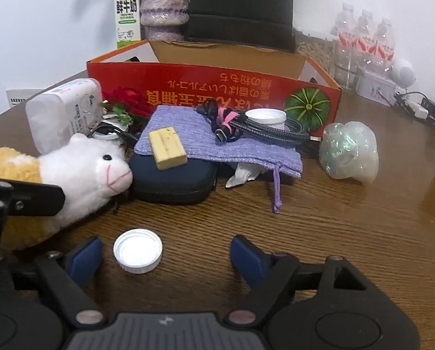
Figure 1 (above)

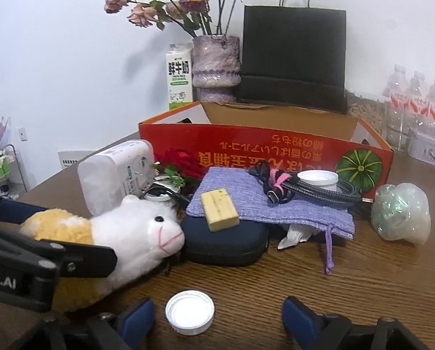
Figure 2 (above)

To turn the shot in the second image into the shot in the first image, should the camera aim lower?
yes

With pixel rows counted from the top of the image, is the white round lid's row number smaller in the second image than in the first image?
no

